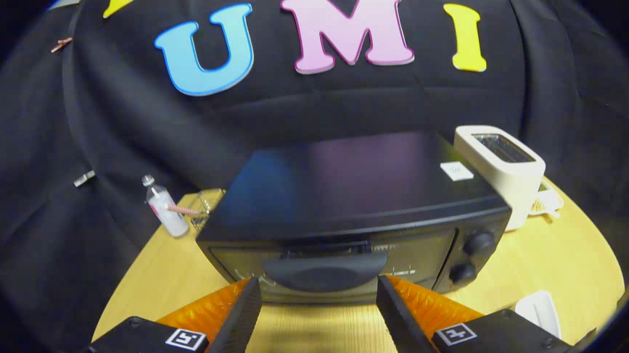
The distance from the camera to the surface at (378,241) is 19.6 centimeters.
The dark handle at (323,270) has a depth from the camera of 19.0 centimeters.
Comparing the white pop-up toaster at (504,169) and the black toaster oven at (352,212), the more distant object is the white pop-up toaster.
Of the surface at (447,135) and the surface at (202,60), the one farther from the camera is the surface at (447,135).
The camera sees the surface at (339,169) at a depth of 28.8 centimeters.
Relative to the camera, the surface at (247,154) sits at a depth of 73.6 centimeters.
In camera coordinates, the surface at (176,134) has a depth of 66.5 centimeters.
